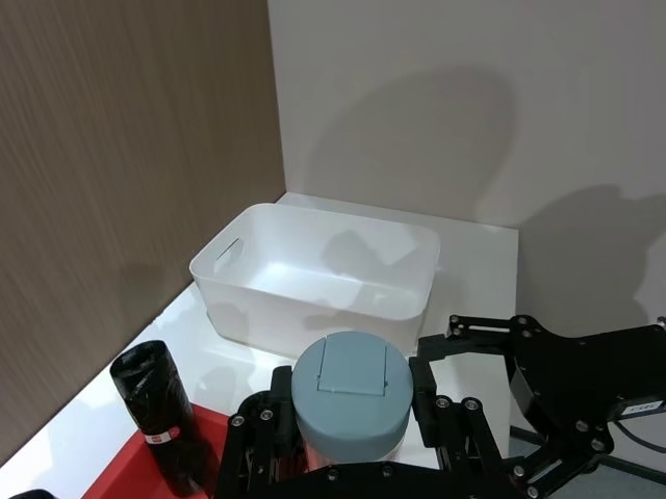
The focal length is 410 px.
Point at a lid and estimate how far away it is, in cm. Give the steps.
Pixel: (352, 389)
Opposite edges: (292, 397), (411, 397)
Apparent size = 411 - 292 = 119 px
Actual size ~ 4.8 cm
Distance from the camera = focal length * actual size / apparent size = 410 * 4.8 / 119 = 16.5 cm
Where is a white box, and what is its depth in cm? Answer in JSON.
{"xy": [289, 276], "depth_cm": 67.7}
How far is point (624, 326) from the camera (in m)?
0.79
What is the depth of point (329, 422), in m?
0.16
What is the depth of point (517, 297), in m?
0.85
